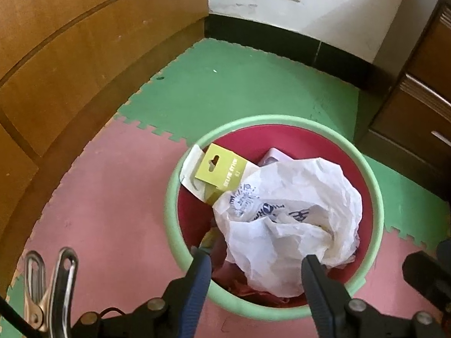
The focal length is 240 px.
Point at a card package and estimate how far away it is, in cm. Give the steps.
Location: (220, 173)
Edges: (200, 200), (229, 150)
Span in pixels = √((229 − 200)² + (200 − 150)²) = 58 px
Physical span ≈ 6.1 cm
Depth = focal length × physical span ÷ span in pixels = 240 × 6.1 ÷ 58 = 25.2 cm
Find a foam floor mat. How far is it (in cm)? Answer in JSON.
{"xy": [110, 213], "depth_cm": 46.1}
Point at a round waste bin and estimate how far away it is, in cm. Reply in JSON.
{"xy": [373, 239], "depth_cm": 22.6}
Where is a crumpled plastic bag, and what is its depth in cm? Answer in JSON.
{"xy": [291, 221], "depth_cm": 22.7}
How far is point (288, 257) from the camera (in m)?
0.23
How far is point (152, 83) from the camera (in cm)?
65.7
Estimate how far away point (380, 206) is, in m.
0.24
